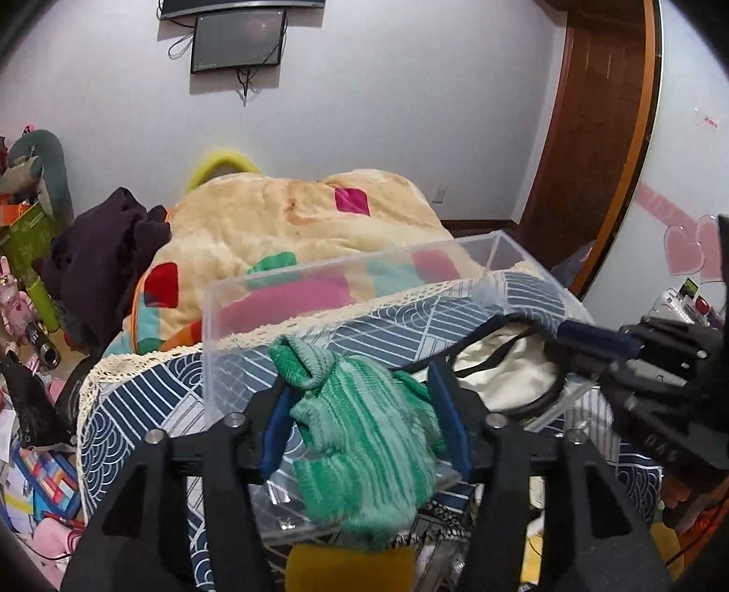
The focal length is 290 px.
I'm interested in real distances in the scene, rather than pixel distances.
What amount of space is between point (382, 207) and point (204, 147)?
3.238 feet

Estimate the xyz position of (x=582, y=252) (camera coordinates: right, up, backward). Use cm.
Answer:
(137.4, 27.2, -141.3)

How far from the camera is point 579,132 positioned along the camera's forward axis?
1.329m

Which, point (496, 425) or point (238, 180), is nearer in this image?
point (496, 425)

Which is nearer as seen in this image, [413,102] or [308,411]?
[308,411]

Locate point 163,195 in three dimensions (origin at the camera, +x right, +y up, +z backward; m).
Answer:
(-0.990, 0.491, -1.093)

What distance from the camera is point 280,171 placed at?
1291 mm

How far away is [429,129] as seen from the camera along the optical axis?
1417mm

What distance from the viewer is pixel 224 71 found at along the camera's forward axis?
0.850 meters

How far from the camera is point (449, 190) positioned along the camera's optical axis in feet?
5.774

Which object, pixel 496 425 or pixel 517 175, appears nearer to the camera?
pixel 496 425

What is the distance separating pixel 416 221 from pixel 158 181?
122.9cm

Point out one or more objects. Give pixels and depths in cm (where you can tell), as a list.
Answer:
- blue patterned cloth (147, 411): 16.9 cm
- beige quilt (282, 225): 56.7 cm
- clear plastic box (348, 290)
- wooden door (595, 132)
- green knitted garment (362, 435): 9.4 cm

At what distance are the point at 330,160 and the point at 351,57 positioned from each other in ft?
1.861

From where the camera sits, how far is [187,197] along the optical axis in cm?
58.6

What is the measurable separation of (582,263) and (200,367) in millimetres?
1843

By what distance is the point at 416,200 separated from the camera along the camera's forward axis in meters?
0.753

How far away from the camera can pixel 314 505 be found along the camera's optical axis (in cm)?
8.2
